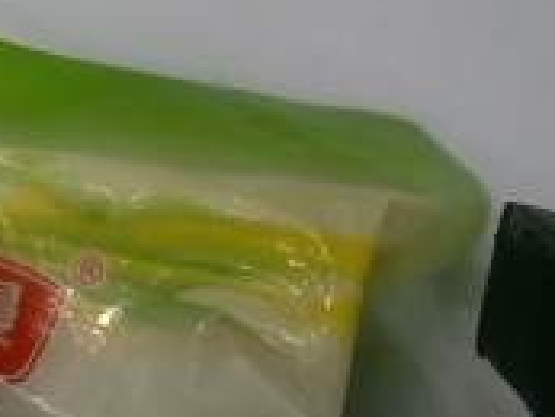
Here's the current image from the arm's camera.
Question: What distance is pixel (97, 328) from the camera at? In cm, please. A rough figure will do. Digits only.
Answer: 8

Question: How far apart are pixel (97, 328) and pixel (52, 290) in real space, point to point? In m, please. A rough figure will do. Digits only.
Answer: 0.02

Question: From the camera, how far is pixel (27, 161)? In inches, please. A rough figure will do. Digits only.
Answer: 4

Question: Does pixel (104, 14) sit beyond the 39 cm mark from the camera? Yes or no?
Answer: no

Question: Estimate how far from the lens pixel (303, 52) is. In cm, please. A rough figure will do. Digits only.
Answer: 15

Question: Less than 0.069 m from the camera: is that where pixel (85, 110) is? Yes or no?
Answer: no

